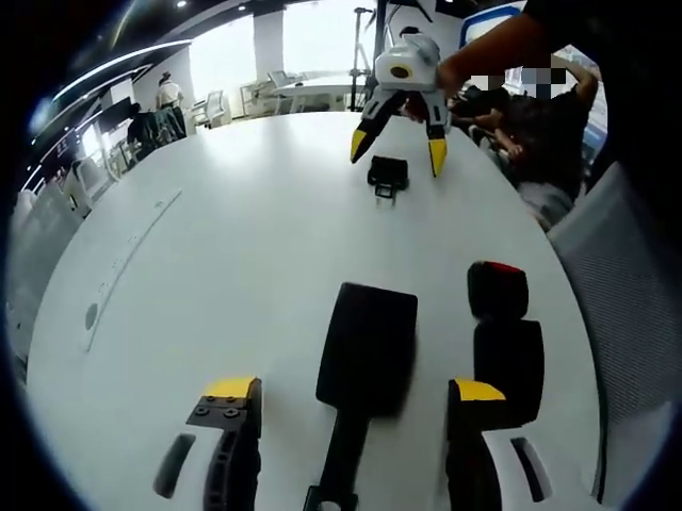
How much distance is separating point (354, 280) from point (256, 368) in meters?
0.10

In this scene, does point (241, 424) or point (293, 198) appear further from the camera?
point (293, 198)

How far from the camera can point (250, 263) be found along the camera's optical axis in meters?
0.19

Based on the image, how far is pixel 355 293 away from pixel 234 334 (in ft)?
0.31

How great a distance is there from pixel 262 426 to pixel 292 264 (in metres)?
0.13

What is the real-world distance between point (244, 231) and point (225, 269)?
0.05 meters

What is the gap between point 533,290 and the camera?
0.17 meters

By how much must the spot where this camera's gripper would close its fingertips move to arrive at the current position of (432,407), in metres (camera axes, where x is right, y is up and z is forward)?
(0.048, -0.028, 0.003)

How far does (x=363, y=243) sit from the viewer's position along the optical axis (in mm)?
202

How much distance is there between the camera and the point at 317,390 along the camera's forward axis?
11.0 cm

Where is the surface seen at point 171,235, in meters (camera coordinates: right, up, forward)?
(-0.223, 0.045, 0.212)

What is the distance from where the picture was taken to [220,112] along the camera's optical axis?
8.771 ft

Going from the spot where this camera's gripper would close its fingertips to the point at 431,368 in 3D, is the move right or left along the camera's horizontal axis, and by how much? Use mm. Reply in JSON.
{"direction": "right", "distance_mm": 50}

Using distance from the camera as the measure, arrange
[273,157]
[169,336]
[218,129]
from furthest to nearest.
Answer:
[218,129], [273,157], [169,336]

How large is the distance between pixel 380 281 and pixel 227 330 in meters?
0.12

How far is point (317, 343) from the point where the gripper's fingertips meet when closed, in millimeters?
42

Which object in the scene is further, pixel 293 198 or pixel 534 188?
pixel 534 188

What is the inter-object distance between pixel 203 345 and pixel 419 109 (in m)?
0.39

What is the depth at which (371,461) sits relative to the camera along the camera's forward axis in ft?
0.32

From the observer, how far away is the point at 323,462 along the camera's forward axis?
9.8cm

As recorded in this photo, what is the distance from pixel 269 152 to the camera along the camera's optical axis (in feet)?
1.11

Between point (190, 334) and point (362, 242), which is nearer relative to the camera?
point (190, 334)

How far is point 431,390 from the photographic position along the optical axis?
0.413 feet

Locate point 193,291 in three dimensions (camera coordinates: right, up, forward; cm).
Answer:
(-14.2, -1.7, 16.7)

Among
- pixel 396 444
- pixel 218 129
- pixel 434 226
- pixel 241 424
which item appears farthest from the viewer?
pixel 218 129

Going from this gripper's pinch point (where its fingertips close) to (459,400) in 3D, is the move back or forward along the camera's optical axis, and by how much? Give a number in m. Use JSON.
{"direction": "back", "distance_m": 0.035}

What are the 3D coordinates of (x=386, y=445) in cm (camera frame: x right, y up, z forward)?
(2.1, -10.4, 10.5)
